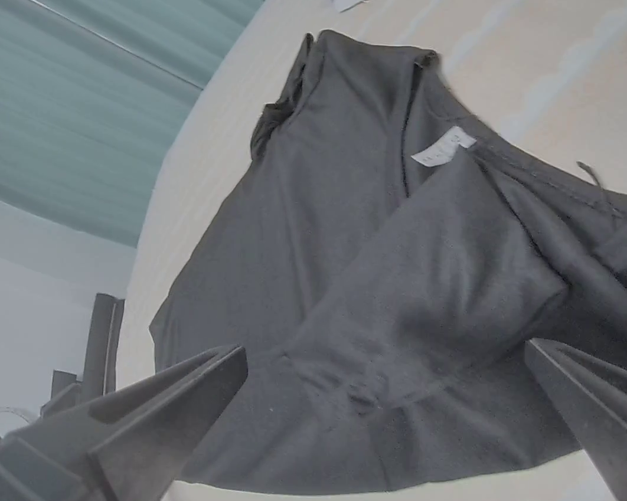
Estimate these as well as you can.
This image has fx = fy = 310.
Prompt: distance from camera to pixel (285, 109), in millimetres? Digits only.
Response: 330

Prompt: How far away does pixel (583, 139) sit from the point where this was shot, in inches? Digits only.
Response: 3.7

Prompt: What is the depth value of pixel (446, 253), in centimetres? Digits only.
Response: 12.5

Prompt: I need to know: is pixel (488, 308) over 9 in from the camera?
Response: No.

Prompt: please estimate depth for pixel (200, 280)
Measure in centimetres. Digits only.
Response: 41.7

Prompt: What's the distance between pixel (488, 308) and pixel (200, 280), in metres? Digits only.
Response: 0.379

